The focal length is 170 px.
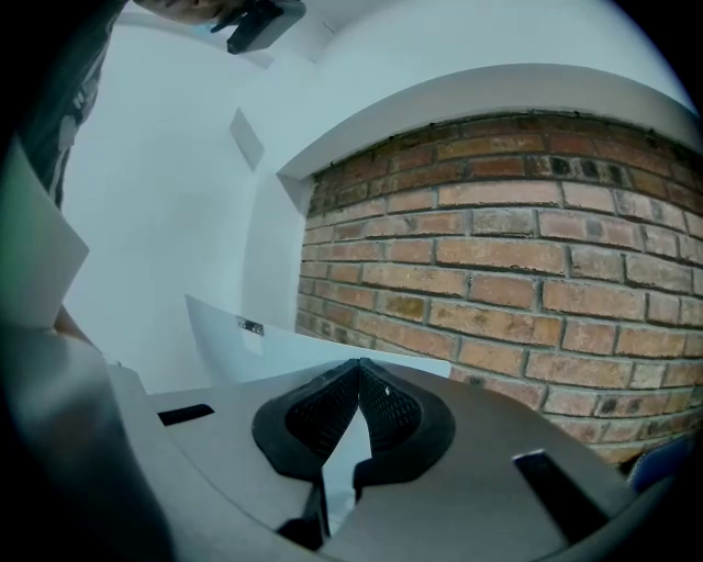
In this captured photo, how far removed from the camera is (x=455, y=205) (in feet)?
0.913

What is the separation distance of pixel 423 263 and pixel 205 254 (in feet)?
2.322

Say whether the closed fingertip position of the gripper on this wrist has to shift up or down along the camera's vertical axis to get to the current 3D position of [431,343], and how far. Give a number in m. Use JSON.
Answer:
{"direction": "down", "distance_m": 0.068}

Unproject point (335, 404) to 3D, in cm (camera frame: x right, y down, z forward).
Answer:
(-1.0, 6.7, 7.7)

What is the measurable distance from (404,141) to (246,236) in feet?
1.802

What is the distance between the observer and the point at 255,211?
0.486 metres

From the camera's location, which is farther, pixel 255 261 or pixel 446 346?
pixel 255 261

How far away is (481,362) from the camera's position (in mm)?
231

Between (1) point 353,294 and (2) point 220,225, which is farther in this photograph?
(2) point 220,225

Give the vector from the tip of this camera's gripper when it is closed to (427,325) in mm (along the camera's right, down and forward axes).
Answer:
(151, 34, 197)

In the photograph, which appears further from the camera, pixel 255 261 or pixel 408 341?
pixel 255 261

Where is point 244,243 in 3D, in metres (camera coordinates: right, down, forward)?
(-0.365, -0.126, 0.486)

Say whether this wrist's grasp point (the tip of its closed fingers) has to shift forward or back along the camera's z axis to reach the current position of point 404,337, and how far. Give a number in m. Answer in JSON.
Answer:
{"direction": "forward", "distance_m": 0.226}

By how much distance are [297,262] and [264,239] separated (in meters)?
0.148

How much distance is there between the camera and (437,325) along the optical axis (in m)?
0.291

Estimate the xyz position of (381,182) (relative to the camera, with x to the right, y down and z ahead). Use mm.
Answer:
(72, -257, 393)

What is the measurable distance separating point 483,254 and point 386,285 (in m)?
0.208

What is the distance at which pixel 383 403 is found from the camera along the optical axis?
76 millimetres

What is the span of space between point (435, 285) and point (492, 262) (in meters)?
0.111

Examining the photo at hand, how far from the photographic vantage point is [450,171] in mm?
280

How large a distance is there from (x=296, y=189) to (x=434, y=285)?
0.589 metres

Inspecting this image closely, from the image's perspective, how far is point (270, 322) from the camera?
0.557 m

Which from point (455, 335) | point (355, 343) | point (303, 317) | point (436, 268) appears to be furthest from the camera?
point (303, 317)

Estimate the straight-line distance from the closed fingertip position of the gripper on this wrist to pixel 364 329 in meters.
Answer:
0.306

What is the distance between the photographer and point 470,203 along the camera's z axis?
0.849ft

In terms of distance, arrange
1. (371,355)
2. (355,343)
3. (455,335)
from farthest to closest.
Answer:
1. (355,343)
2. (455,335)
3. (371,355)

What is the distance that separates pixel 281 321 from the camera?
585 millimetres
